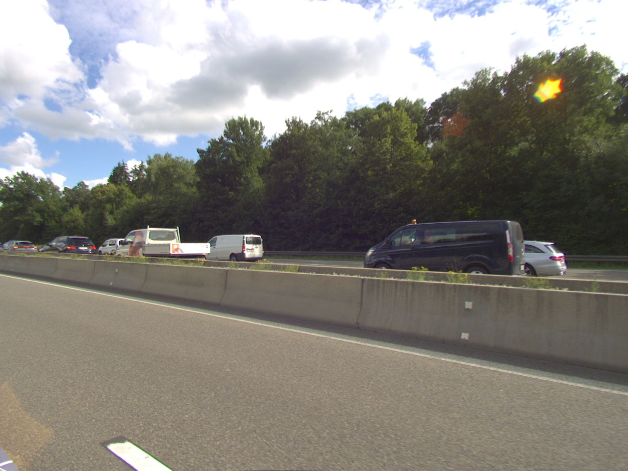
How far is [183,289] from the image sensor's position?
31.3ft

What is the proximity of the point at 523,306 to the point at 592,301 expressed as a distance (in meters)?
0.71

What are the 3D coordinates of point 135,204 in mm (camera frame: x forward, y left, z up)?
(63174, 29832, 4997)

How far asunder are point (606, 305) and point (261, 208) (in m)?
49.6

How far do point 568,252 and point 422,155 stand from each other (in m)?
25.3

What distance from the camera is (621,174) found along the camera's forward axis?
86.8 ft

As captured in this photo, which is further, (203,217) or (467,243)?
(203,217)

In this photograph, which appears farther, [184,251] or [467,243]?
[184,251]

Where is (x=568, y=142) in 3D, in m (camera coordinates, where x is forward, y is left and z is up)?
(30.15, -18.52, 6.61)

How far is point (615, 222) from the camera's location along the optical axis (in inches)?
1083

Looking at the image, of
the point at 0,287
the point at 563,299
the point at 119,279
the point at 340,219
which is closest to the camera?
the point at 563,299

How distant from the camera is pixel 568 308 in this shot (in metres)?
4.96

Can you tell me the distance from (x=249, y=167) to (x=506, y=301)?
167 feet

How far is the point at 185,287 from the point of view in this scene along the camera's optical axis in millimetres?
9592

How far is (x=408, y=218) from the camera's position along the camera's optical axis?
37022 millimetres

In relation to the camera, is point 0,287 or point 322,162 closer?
point 0,287

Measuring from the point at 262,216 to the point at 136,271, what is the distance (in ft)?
126

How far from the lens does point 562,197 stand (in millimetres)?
28577

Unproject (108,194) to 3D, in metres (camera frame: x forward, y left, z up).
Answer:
(76.66, 41.82, 8.16)

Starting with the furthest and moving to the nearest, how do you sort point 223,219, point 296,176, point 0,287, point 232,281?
point 223,219 → point 296,176 → point 0,287 → point 232,281

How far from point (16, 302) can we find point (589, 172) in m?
32.6

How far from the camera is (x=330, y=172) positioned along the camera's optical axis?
1739 inches

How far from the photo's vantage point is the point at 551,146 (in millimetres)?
31274
